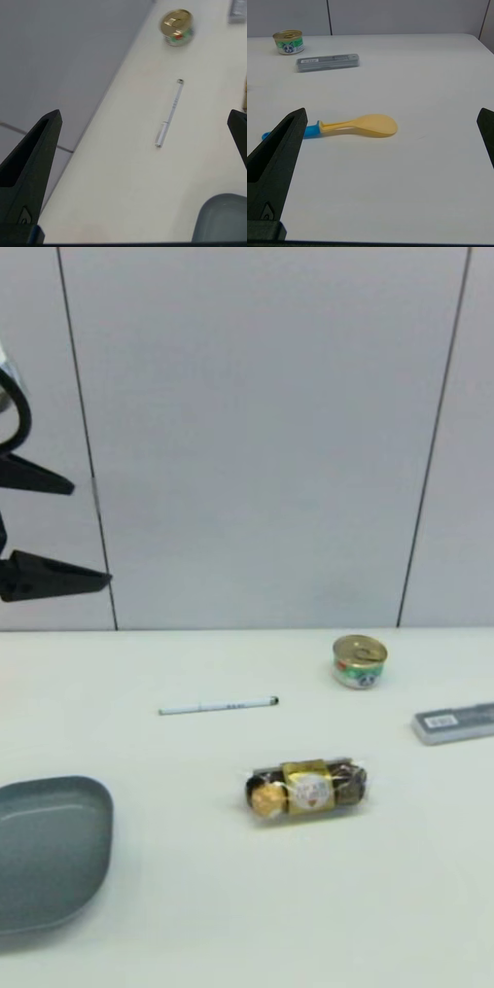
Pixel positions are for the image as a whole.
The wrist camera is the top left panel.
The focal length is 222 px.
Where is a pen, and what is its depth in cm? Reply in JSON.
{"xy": [170, 114], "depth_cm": 41.6}
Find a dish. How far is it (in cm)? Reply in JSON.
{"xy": [229, 219], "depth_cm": 31.5}
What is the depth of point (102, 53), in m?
0.447
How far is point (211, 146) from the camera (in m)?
0.366
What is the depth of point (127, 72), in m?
0.493
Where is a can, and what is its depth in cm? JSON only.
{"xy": [177, 27], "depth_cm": 43.9}
